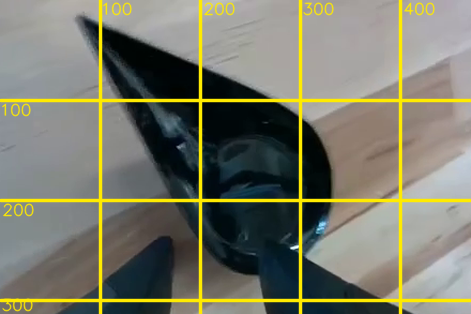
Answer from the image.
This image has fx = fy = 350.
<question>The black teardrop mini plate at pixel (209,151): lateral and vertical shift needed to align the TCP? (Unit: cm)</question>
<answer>left 0.5 cm / up 3.3 cm</answer>
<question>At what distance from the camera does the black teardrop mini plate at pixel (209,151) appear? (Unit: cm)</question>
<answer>9.9 cm</answer>
